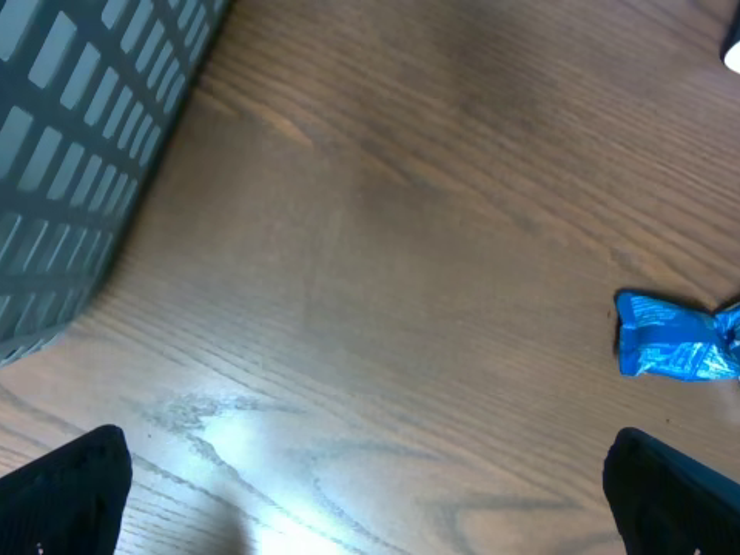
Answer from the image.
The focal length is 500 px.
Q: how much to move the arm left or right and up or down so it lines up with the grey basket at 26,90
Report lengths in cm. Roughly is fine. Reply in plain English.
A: The in-plane displacement between the gripper axis and the grey basket at 26,90 amounts to 12 centimetres left and 5 centimetres up.
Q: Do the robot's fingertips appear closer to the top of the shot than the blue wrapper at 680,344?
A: No.
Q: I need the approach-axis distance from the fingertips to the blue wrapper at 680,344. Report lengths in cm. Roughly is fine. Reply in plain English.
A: For the fingertips to be even with the blue wrapper at 680,344, the arm must advance 24 centimetres.
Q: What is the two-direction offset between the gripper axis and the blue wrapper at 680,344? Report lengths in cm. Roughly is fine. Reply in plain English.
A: To center the blue wrapper at 680,344 on the tool axis, the gripper moves 23 centimetres right and 13 centimetres down.
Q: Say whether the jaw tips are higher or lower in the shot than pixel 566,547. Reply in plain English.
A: The jaw tips are higher in the shot.
